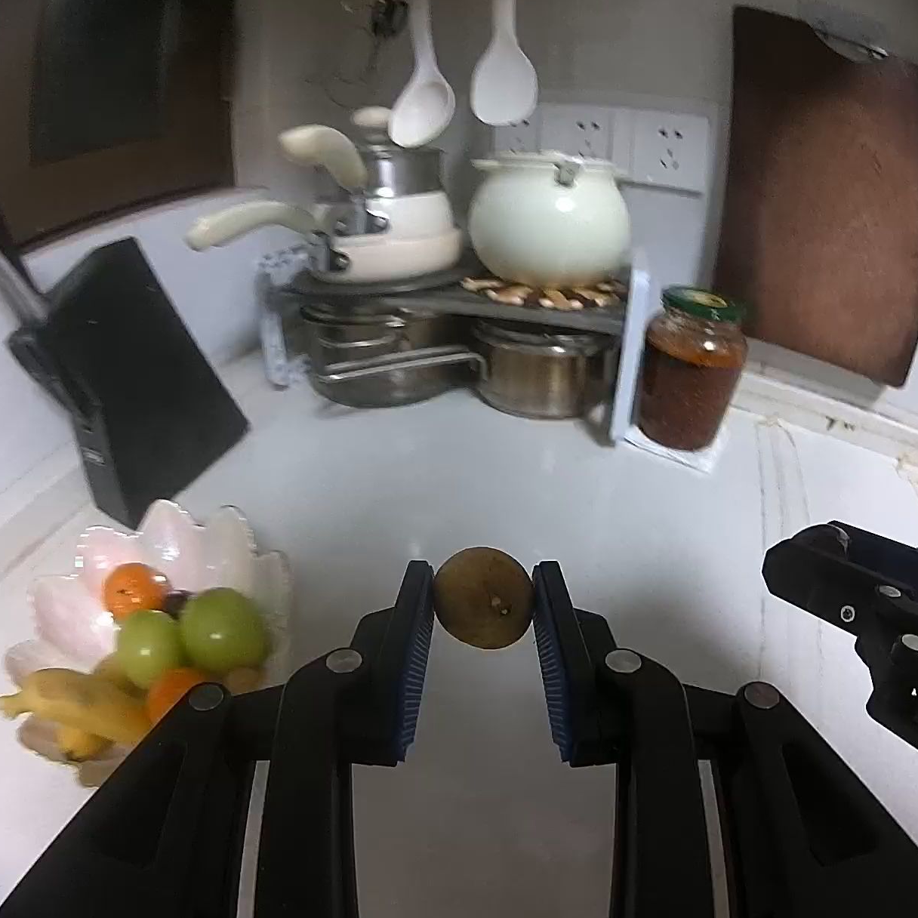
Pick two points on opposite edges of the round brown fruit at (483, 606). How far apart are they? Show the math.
Real size: about 2.6 cm
Opposite edges: (483, 547), (483, 648)
Apparent size = 648 - 547 = 101 px
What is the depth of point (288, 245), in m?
0.517
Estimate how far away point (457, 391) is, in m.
0.522
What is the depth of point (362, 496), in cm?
37.0
